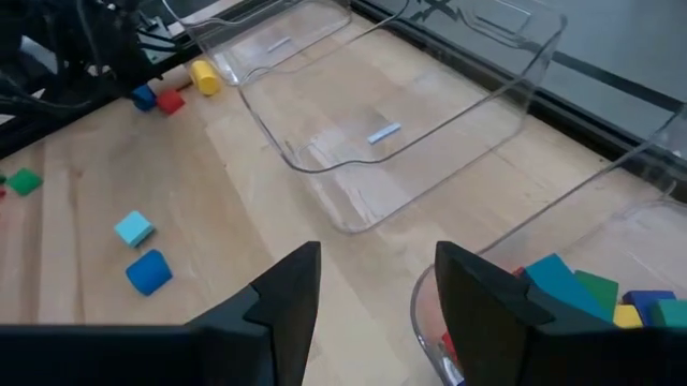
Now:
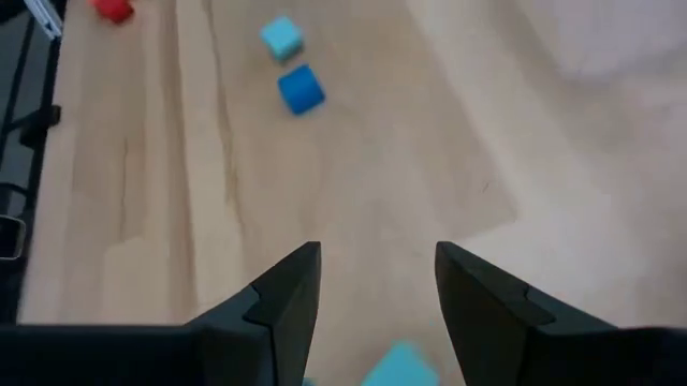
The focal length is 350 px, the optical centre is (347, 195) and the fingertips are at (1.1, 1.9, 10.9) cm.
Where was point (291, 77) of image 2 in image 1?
[139, 264]
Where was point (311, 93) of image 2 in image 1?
[160, 274]
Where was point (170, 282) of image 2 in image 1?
out of view
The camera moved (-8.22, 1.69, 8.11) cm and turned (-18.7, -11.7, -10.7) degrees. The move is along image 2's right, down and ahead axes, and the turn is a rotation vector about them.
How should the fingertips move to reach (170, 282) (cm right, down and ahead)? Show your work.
In image 1: out of view, so can't triangulate
Depth by eye ~ 27.4 cm
Right of the camera ~ -14.0 cm
Down from the camera ~ 6.9 cm
Offset = (right, down, depth) - fingertips = (-14.0, 6.9, 27.4) - (1.1, 1.9, 10.9) = (-15.1, 5.0, 16.5) cm
Between the fingers? no
